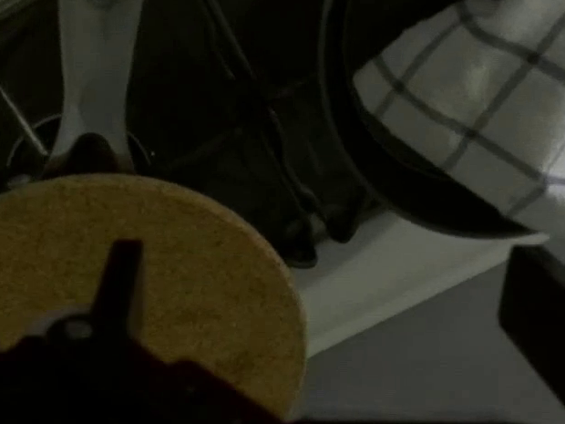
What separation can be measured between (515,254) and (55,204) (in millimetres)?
167

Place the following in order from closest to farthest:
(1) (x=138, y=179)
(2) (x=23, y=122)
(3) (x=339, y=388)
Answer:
(1) (x=138, y=179), (2) (x=23, y=122), (3) (x=339, y=388)

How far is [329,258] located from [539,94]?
0.176 metres

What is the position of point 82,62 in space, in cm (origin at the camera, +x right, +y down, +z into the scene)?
(-7.0, -5.2, 22.6)

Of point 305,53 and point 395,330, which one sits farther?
point 395,330

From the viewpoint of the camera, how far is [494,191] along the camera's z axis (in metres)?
0.311

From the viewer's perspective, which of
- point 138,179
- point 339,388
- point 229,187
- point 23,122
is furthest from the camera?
point 339,388

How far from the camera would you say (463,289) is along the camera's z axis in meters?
0.457

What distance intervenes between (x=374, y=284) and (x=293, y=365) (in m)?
0.148

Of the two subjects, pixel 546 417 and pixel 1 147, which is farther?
pixel 546 417

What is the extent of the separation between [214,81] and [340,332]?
0.191 metres

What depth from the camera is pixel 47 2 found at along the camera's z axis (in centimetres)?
33.8

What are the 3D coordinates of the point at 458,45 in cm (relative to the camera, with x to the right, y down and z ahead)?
(7.3, -7.0, 29.1)

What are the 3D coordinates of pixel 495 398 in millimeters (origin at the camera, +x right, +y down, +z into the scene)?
(144, 128, 486)

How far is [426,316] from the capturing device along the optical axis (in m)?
0.462

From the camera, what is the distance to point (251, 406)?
0.090m

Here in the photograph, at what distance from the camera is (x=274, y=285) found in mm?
287

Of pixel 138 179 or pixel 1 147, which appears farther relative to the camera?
pixel 1 147

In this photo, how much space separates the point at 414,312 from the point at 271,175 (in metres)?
0.140

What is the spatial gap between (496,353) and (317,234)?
150 millimetres

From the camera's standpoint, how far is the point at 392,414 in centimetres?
48.3

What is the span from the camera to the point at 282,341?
30.2 centimetres

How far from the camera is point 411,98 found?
0.956ft
